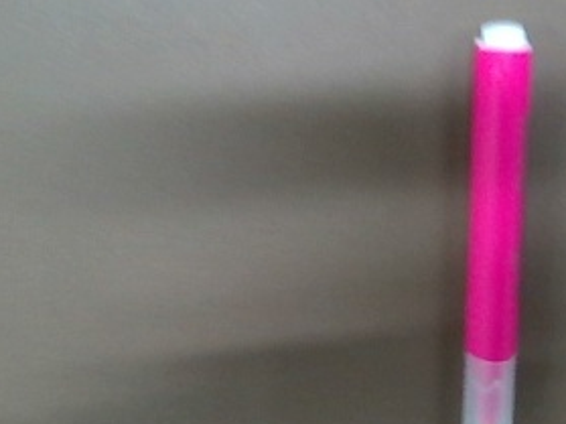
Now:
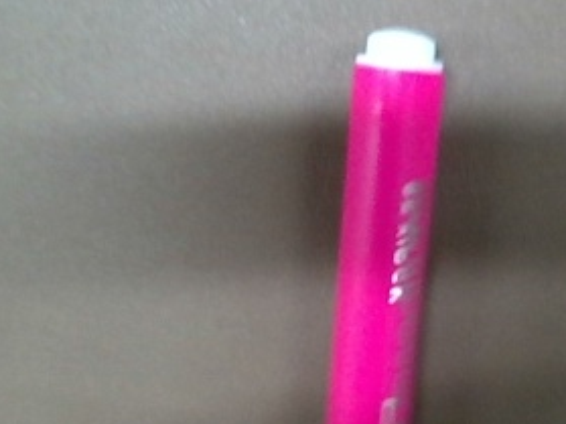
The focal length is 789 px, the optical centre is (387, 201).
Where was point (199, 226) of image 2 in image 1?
[390, 133]
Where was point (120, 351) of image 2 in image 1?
[337, 213]
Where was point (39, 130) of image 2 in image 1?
[293, 75]
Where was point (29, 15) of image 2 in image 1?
[290, 4]
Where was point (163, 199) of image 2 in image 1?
[368, 117]
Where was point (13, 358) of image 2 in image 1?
[269, 219]
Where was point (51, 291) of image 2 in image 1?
[295, 175]
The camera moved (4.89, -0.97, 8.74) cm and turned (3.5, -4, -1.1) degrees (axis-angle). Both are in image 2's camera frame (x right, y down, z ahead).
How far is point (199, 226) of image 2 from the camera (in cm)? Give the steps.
Match in image 1: (390, 133)
Lens distortion: small
Corrected for the turn = (390, 133) rotated by (-3.5, 4, 1.1) degrees = (446, 182)
Parallax in x = 446 - 199 = 247 px
Pixels from centre = 446 - 387 = 59 px
Depth = (focal length * move right - pixels from centre * move ahead) / parallax = (789 * 4.89 - 59 * 8.74) / 247 = (3858.21 - 515.66) / 247 = 3342.55 / 247 = 13.5 cm
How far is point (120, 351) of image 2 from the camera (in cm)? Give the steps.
Match in image 1: (337, 213)
Lens distortion: small
Corrected for the turn = (337, 213) rotated by (-3.5, 4, 1.1) degrees = (391, 261)
Parallax in x = 391 - 120 = 271 px
Pixels from centre = 391 - 387 = 4 px
Depth = (focal length * move right - pixels from centre * move ahead) / parallax = (789 * 4.89 - 4 * 8.74) / 271 = (3858.21 - 34.96) / 271 = 3823.25 / 271 = 14.1 cm
